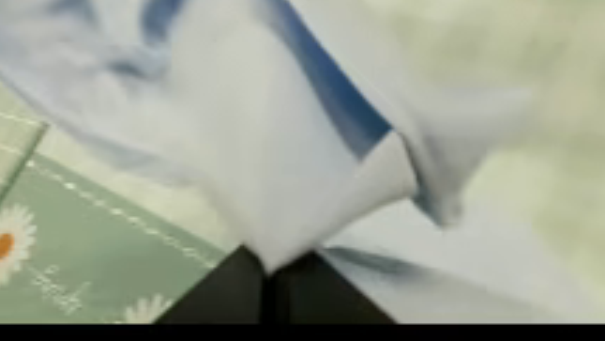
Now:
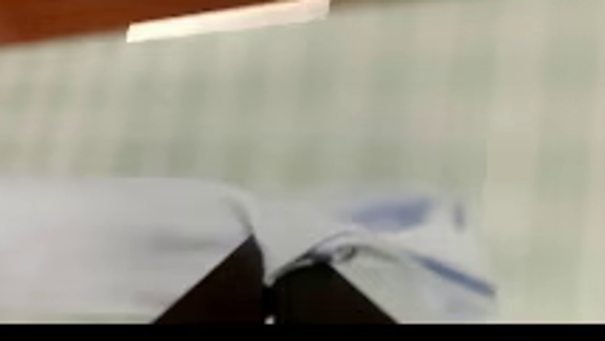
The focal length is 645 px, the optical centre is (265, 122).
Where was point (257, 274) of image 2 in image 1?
on the gripper
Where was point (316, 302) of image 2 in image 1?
on the gripper
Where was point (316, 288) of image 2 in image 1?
on the gripper
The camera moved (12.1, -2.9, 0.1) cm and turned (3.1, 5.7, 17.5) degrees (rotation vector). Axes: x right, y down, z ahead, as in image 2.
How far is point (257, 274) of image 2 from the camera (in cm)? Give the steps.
Same point in image 1: it moves with the camera, so can't triangulate
Depth by eye: about 16.1 cm
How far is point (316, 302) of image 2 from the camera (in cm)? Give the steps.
Same point in image 1: it moves with the camera, so can't triangulate
Depth by eye: about 14.1 cm
